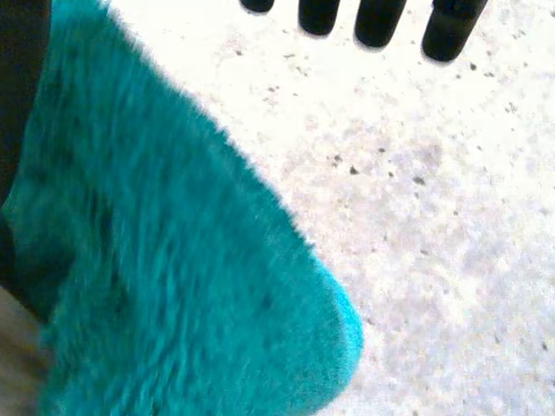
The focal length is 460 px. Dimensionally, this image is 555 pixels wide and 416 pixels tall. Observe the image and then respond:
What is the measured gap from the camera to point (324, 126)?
528 millimetres

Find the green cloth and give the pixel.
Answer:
(172, 308)

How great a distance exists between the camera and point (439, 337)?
529mm

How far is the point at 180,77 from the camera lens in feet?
1.725

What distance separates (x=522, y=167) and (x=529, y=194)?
1.20 inches

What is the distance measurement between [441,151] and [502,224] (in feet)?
0.344

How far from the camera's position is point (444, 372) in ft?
1.737

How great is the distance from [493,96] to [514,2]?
4.37 inches

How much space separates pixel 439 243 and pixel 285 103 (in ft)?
0.773

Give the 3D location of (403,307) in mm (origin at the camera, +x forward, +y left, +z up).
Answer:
(529, -140, -111)

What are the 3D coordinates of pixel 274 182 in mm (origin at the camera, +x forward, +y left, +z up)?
(527, 5, 30)

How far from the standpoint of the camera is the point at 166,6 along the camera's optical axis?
525 mm

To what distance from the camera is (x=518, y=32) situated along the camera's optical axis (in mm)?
531

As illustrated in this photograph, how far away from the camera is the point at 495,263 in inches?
20.85

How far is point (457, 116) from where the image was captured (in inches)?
20.84
